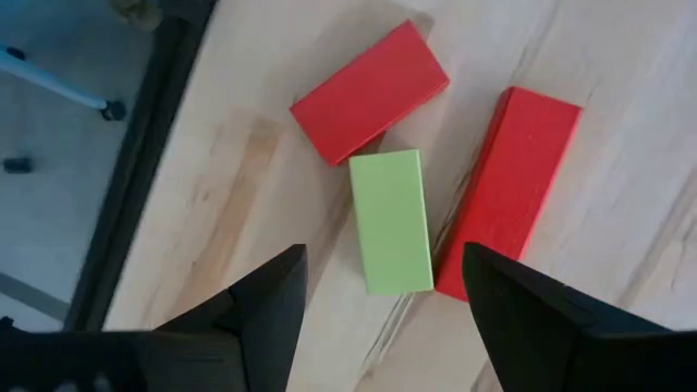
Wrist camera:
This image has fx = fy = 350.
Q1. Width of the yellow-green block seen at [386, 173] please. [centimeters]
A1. Width-wise, the yellow-green block seen at [386, 173] comes in at 2.8 centimetres.

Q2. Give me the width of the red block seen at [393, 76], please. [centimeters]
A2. Width-wise, the red block seen at [393, 76] comes in at 3.0 centimetres.

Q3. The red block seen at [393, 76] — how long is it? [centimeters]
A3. The physical length of the red block seen at [393, 76] comes to roughly 6.1 centimetres.

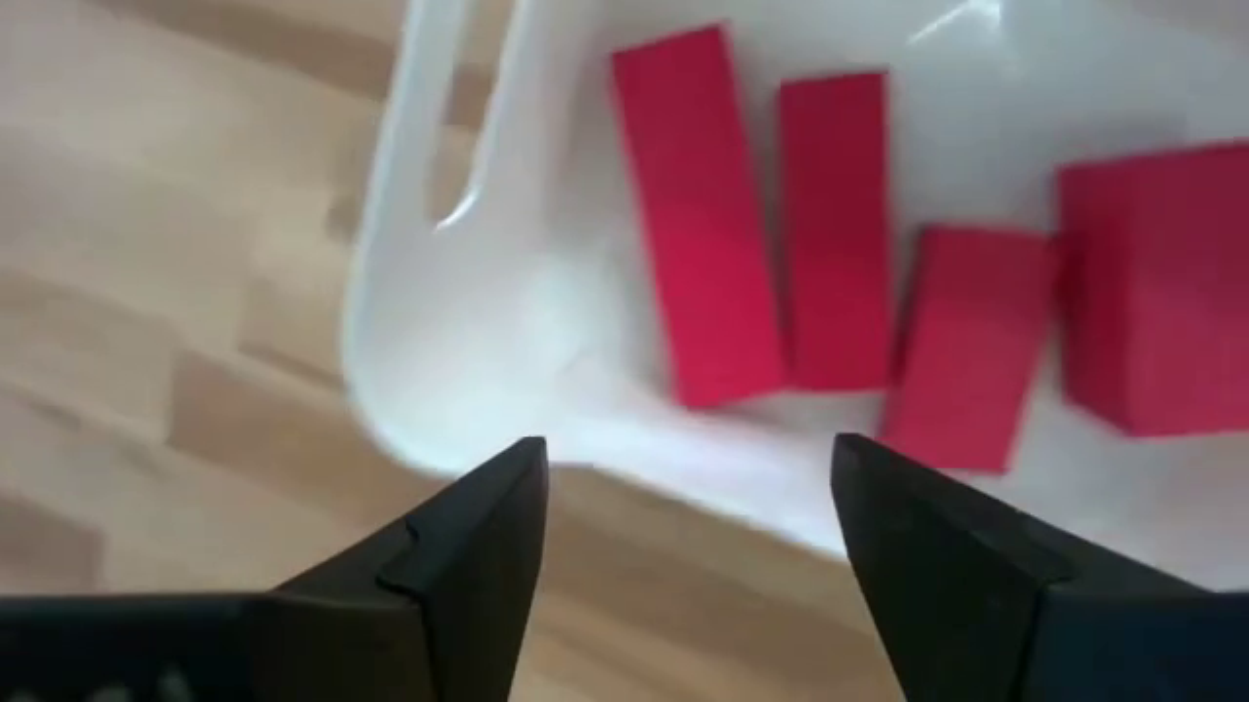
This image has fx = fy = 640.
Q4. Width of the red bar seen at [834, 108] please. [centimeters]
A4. Width-wise, the red bar seen at [834, 108] comes in at 2.5 centimetres.

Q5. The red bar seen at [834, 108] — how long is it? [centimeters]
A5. The physical length of the red bar seen at [834, 108] comes to roughly 7.5 centimetres.

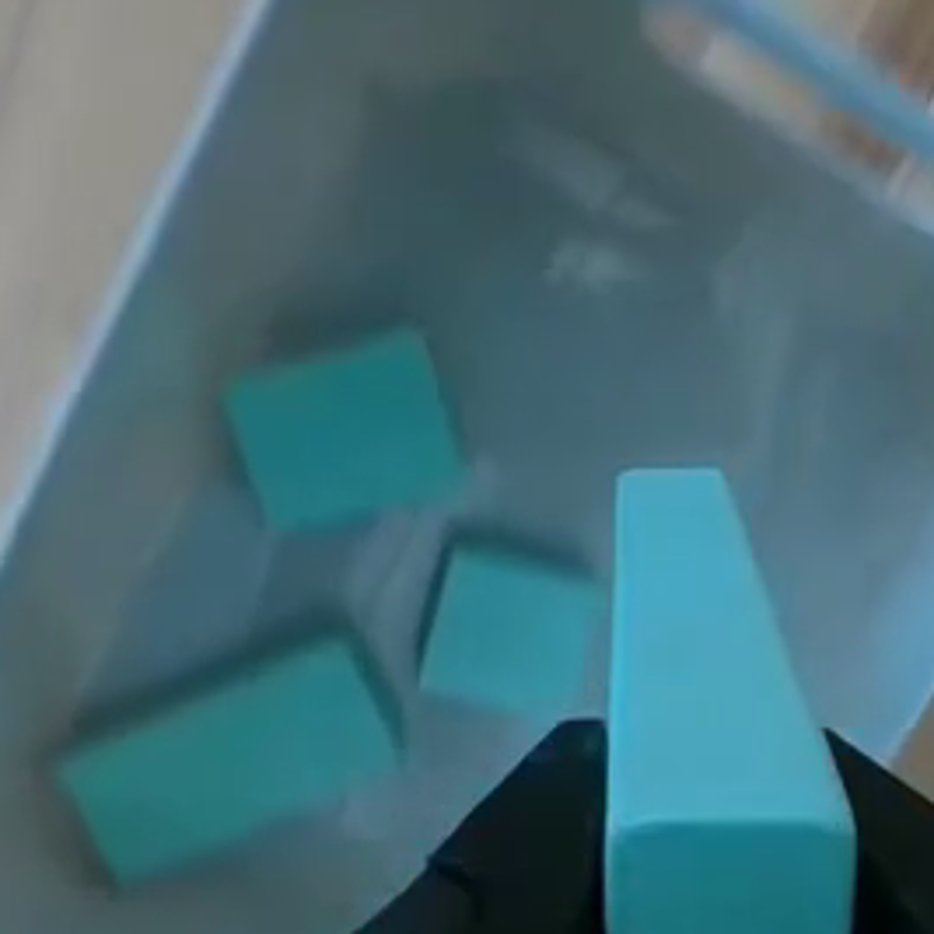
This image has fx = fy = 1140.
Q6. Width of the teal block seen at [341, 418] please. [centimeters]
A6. Width-wise, the teal block seen at [341, 418] comes in at 3.7 centimetres.

